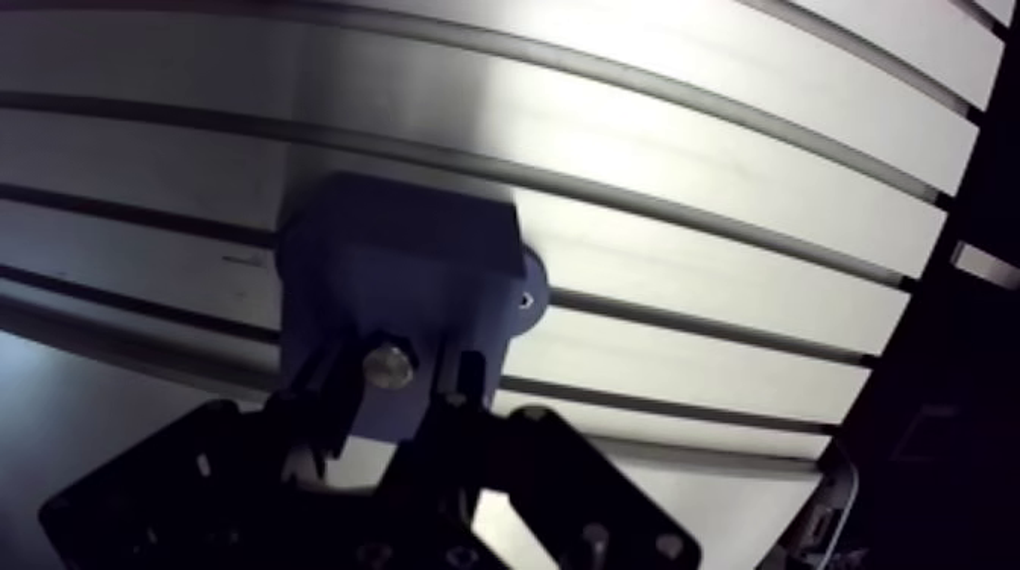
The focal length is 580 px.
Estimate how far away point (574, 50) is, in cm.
21.0
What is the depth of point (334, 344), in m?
0.169
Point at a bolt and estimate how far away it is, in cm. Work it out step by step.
Location: (387, 367)
Opposite edges: (371, 352), (405, 385)
Span in the image = √((405 − 371)² + (385 − 352)²) = 47 px
Real span ≈ 1.6 cm
Distance from the camera = focal length × real span / span in the image = 580 × 1.6 / 47 = 19.7 cm
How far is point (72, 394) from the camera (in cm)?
26.6
